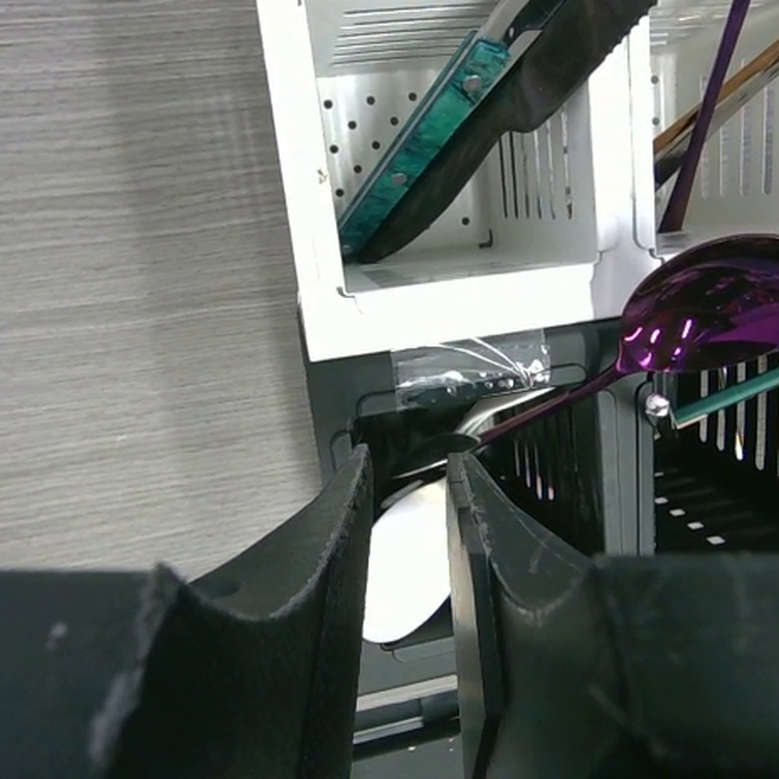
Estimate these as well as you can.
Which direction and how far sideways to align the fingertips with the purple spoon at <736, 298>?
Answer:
3.1 inches right
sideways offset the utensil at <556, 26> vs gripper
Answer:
1.5 inches right
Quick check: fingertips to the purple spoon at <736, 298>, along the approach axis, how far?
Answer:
1.4 inches
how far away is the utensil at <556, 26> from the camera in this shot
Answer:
6.9 inches
